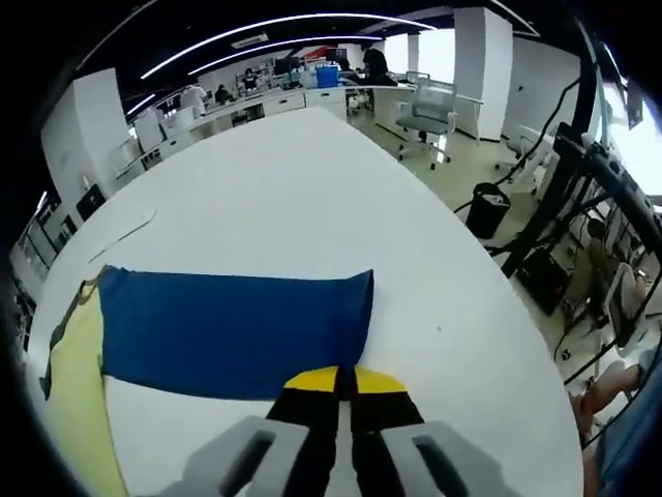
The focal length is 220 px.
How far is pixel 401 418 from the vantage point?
0.210 ft

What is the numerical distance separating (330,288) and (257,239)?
107 millimetres

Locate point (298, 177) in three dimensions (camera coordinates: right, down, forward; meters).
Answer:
(-0.064, -0.132, 0.300)

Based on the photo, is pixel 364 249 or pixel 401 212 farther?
pixel 401 212

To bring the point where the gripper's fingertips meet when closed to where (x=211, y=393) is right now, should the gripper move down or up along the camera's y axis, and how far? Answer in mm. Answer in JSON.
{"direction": "down", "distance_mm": 39}

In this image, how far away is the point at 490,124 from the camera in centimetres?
249.3

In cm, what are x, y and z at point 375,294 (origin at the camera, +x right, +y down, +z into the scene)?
(2.7, 2.2, 16.9)

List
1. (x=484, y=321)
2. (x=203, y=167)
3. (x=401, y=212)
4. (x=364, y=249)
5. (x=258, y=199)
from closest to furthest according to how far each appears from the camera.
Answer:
(x=484, y=321)
(x=364, y=249)
(x=401, y=212)
(x=258, y=199)
(x=203, y=167)

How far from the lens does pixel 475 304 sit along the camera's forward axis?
152 mm

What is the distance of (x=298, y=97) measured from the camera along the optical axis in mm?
1583

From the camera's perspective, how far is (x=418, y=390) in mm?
119

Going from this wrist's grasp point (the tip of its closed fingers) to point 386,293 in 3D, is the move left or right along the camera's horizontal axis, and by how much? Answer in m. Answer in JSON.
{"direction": "right", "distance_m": 0.024}

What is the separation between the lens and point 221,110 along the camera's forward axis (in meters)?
1.809

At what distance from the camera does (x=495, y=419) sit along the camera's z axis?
0.093m

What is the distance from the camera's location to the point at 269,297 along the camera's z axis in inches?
6.67

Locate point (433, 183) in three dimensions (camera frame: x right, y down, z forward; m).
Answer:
(0.790, -0.706, 1.653)

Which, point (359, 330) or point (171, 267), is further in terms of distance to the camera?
point (171, 267)

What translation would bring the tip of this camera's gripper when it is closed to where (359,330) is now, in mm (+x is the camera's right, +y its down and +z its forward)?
(1, -12, 16)

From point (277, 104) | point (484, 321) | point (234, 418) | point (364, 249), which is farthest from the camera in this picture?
point (277, 104)

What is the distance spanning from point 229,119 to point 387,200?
472.6 cm

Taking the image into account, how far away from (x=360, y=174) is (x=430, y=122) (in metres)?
2.102

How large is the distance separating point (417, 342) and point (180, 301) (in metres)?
0.216

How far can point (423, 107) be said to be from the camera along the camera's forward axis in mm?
1758

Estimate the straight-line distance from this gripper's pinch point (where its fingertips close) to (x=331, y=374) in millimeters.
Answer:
33

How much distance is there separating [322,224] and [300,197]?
0.217ft

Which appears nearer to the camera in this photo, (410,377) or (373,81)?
(410,377)

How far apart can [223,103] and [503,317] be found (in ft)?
18.175
